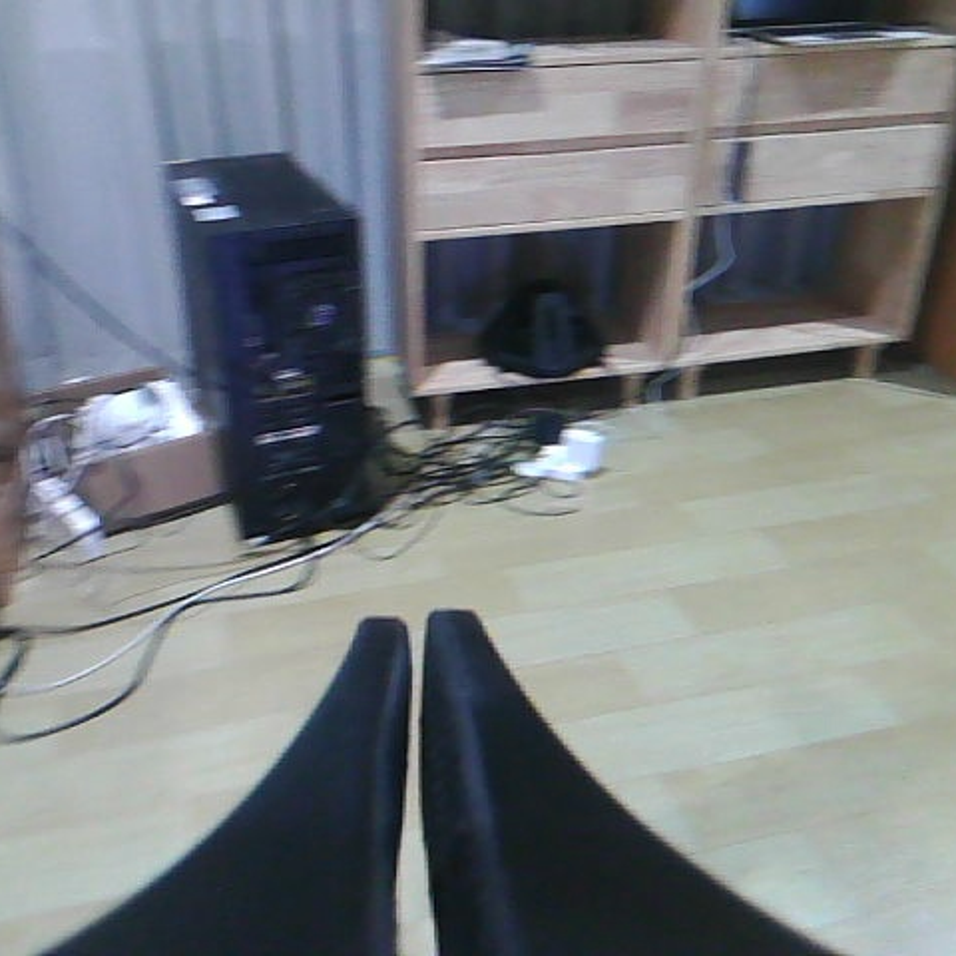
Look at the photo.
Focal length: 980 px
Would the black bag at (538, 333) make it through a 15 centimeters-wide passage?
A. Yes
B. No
B. No
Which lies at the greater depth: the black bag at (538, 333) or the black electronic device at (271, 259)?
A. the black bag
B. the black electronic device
A. the black bag
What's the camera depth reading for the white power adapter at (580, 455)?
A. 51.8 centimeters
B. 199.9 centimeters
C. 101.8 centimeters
B. 199.9 centimeters
